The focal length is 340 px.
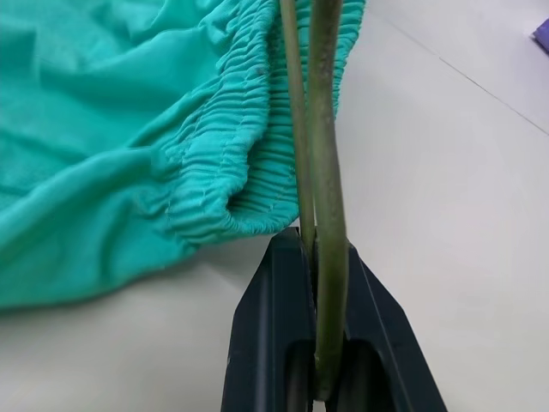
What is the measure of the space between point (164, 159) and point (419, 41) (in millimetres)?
211

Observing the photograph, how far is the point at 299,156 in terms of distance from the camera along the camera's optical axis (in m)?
0.078

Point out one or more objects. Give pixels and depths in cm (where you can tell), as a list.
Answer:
- gathered shorts [129, 129]: 10.9 cm
- wire hanger [323, 129]

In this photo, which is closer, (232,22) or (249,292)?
(249,292)

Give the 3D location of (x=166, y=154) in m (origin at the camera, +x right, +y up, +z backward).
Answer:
(-0.030, 0.015, -0.097)

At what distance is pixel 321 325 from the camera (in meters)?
0.060

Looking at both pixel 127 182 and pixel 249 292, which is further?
pixel 127 182

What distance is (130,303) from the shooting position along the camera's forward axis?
9.2 centimetres

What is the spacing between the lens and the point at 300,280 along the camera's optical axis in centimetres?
6.6

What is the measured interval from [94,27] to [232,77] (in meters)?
0.062

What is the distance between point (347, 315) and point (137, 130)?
0.086m

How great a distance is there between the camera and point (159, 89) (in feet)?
0.373

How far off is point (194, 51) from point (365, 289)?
98 millimetres

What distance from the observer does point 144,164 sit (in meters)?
0.091

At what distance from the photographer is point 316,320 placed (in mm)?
61

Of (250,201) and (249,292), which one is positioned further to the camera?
(250,201)

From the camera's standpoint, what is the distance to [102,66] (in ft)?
0.363

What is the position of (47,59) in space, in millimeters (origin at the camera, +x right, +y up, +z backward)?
(-73, 48, -108)
